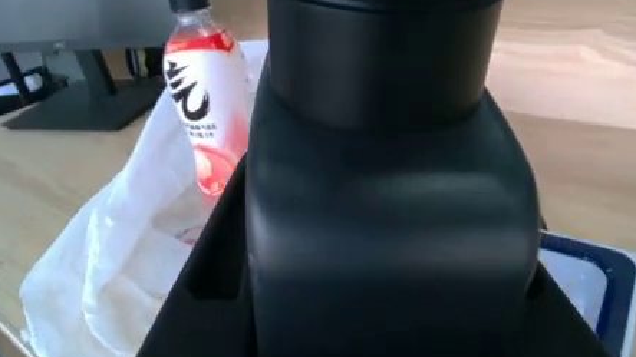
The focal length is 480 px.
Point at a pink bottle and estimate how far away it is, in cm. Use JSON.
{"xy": [204, 56], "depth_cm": 36.2}
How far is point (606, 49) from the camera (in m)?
0.478
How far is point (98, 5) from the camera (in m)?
0.685
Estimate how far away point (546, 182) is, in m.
0.449
